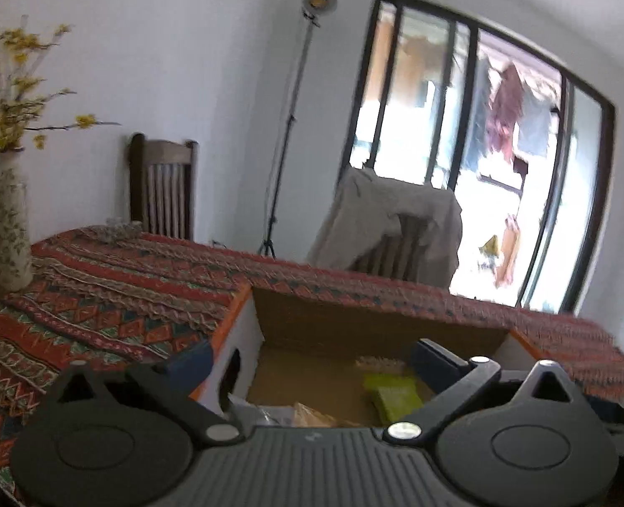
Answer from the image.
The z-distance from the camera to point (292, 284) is 53.2 centimeters.
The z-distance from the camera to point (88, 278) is 38.4 centimeters.
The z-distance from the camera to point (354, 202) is 116.9 centimeters.
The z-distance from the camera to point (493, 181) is 305.7 centimeters.
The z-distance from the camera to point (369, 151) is 192.4 centimeters.
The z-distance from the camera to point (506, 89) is 218.9 centimeters.
